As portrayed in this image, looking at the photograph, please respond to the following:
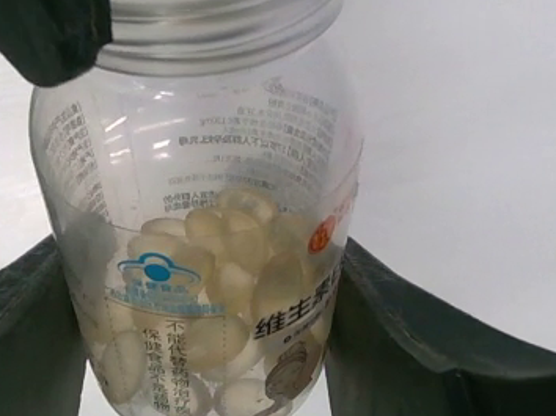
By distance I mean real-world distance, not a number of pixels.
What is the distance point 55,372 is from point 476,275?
12.79 inches

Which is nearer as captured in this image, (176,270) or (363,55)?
(176,270)

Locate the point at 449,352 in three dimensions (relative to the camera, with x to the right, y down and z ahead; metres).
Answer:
(0.020, 0.017, 0.075)

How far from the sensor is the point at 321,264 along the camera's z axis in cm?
10.2

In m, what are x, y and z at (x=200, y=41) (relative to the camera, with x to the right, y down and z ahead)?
(-0.009, -0.020, 0.072)

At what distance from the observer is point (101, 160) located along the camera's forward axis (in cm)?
8.4

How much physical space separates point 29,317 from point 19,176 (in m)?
0.28

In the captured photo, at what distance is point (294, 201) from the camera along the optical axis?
9.0 cm

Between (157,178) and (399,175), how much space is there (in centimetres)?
30.8

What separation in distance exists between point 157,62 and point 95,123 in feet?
0.05

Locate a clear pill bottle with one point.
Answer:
(200, 178)

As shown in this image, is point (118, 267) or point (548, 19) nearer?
point (118, 267)

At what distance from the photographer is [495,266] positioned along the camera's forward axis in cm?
39.2

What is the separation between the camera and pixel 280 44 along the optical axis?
0.249 ft

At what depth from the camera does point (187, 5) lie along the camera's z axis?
0.224ft

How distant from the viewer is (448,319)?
0.09m

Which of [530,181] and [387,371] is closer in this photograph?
[387,371]

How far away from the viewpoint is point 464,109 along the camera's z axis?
0.38m
